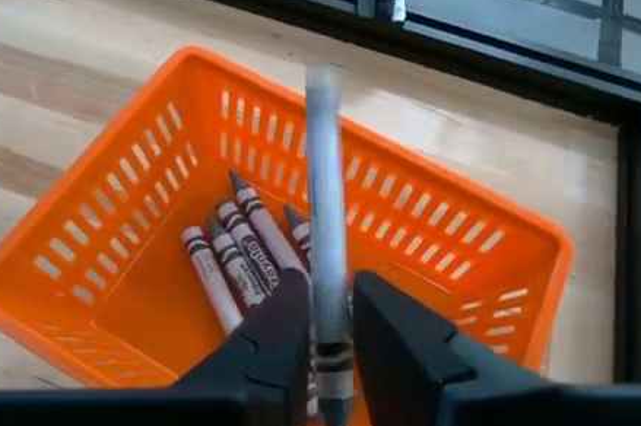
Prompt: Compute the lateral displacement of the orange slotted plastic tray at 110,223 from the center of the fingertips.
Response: left: 7.8 centimetres

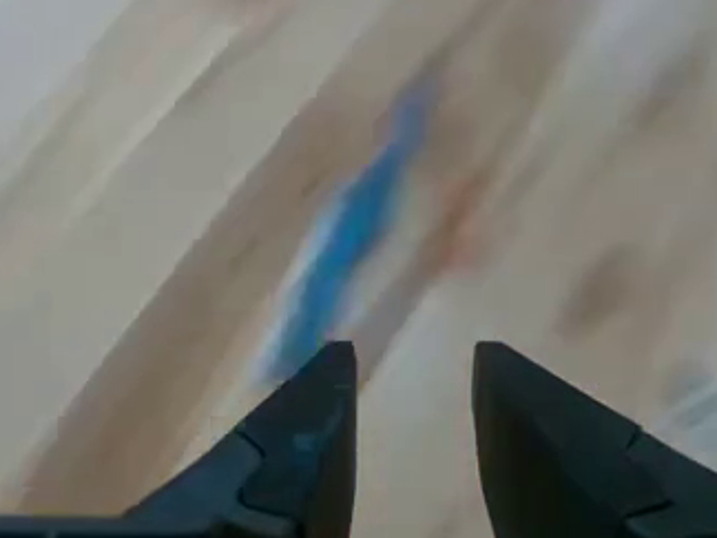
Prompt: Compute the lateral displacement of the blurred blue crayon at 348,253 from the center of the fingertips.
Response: left: 1.4 centimetres

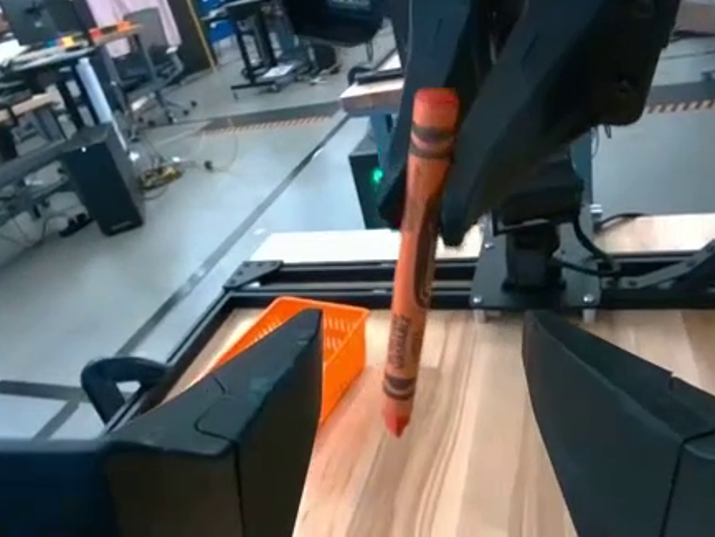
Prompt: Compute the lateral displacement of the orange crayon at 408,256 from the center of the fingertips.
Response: left: 0.4 centimetres

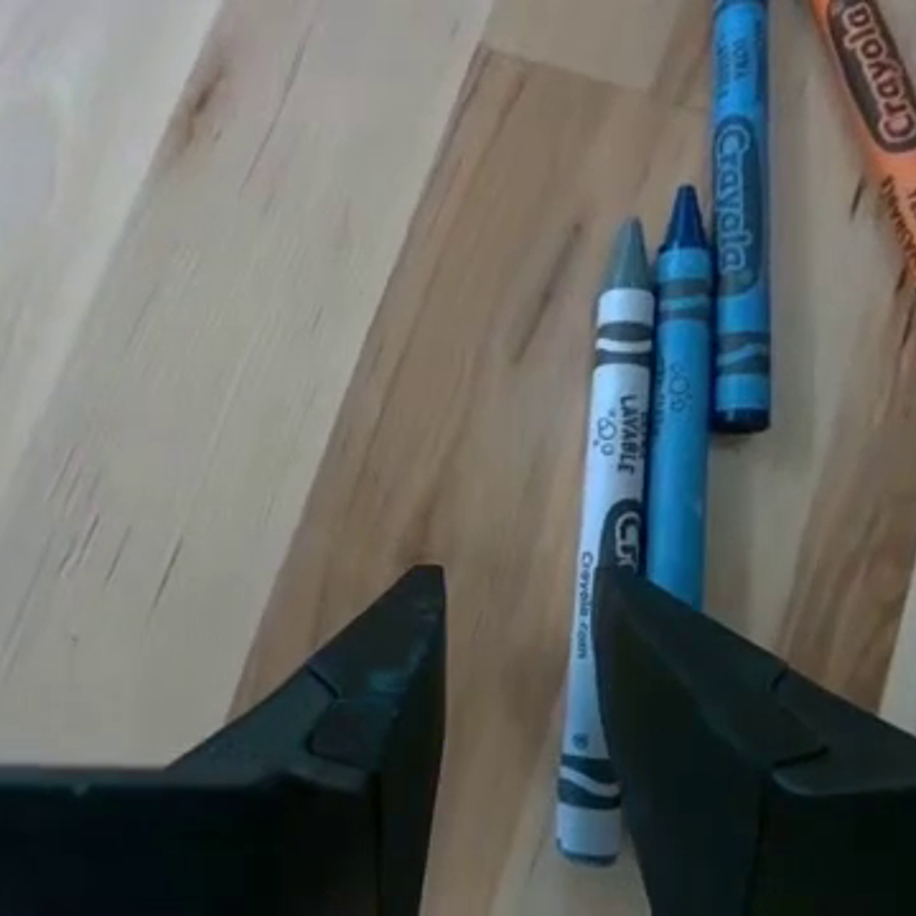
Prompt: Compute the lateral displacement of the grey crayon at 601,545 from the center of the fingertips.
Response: right: 1.1 centimetres

